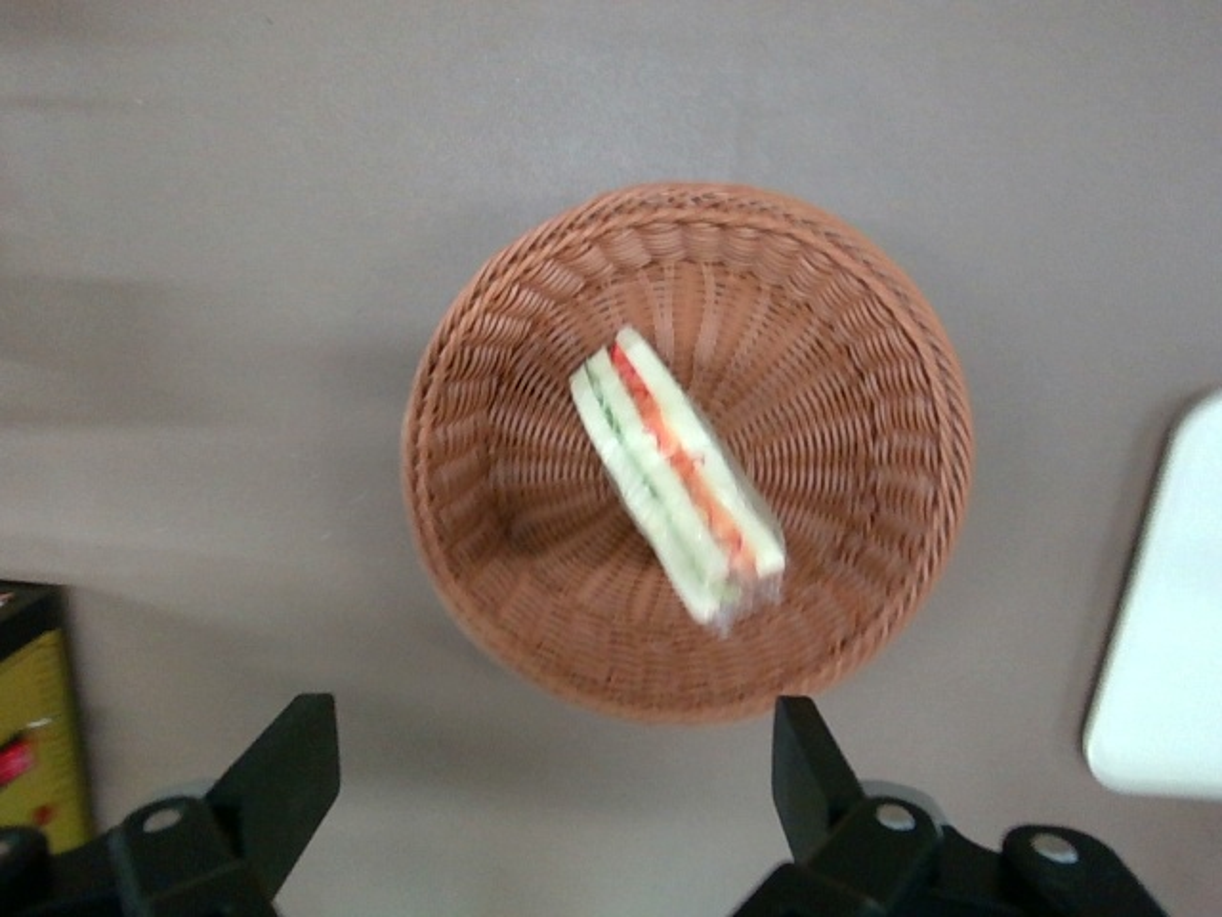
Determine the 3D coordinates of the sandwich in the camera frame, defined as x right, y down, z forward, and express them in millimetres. [29, 5, 343]
